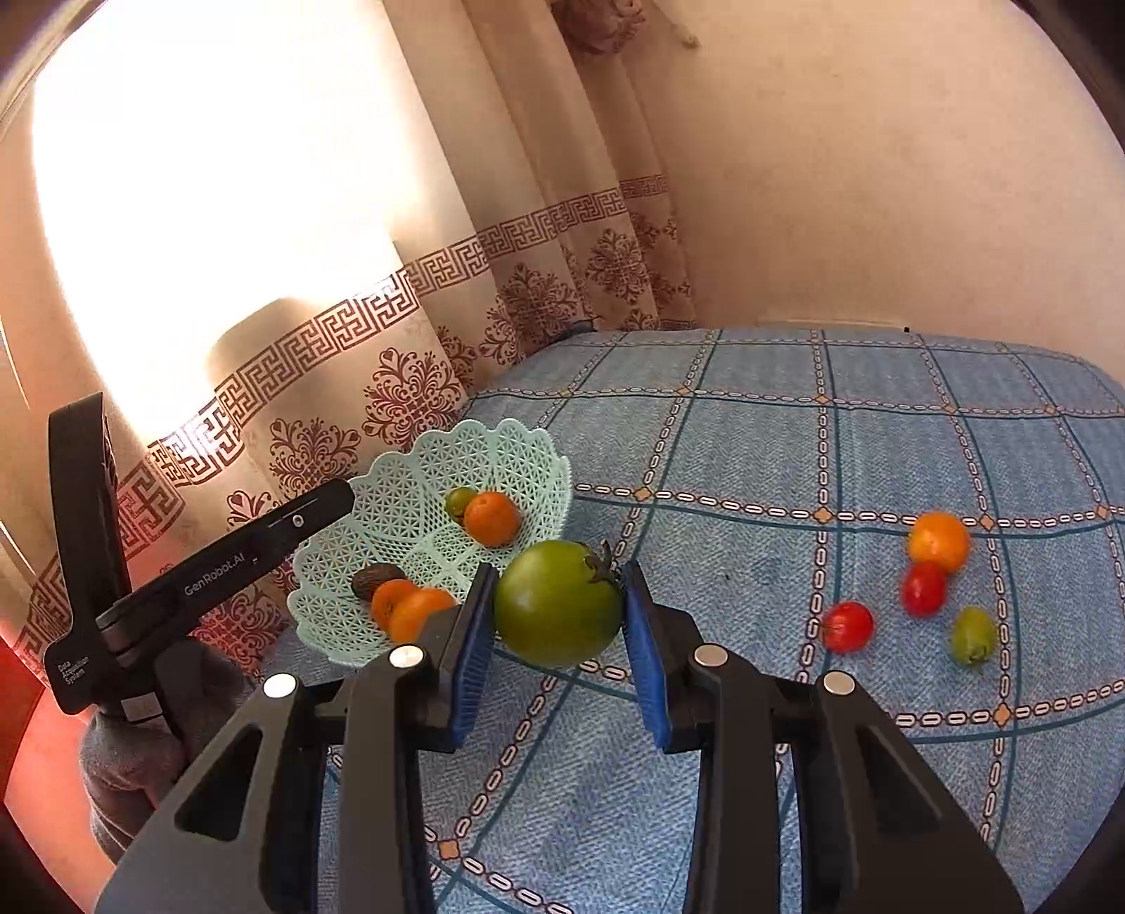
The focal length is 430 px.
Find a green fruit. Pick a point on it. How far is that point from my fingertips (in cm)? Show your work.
Where the fingertips would meet: pixel (562, 583), depth ≈ 12.9 cm
Green fruit: pixel (556, 595), depth ≈ 10.0 cm
Forward = object depth - fingertip depth = 10.0 - 12.9 = -2.9 cm
Right of the fingertips ≈ -0.2 cm
Down from the fingertips ≈ -0.5 cm
Total distance = √(forward² + right² + down²) = √((-2.9)² + (-0.2)² + (-0.5)²) = 2.9 cm
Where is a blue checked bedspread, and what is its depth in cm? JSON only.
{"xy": [763, 471], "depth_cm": 28.2}
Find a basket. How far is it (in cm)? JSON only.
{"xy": [400, 522], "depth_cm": 34.3}
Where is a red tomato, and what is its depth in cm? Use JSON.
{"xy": [849, 626], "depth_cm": 16.3}
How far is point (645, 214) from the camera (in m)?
0.901
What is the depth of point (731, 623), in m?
0.209
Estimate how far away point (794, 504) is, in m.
0.254
